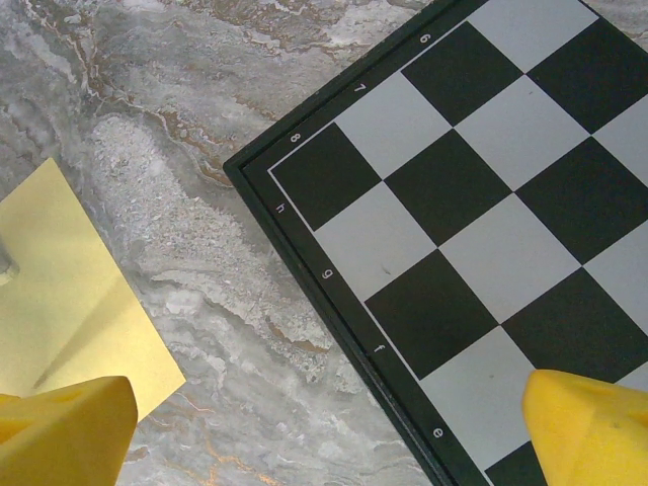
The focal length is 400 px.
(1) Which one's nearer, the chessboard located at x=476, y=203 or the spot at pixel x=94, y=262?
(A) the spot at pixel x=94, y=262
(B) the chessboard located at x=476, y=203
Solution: (B)
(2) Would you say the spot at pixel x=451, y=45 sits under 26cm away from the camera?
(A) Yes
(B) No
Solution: (A)
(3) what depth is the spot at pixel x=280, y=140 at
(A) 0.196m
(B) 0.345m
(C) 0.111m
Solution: (A)
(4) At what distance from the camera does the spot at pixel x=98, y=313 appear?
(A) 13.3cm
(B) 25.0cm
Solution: (B)
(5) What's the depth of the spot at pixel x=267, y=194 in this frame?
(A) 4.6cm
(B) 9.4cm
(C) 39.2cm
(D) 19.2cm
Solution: (D)
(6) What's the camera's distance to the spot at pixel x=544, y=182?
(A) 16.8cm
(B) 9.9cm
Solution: (A)
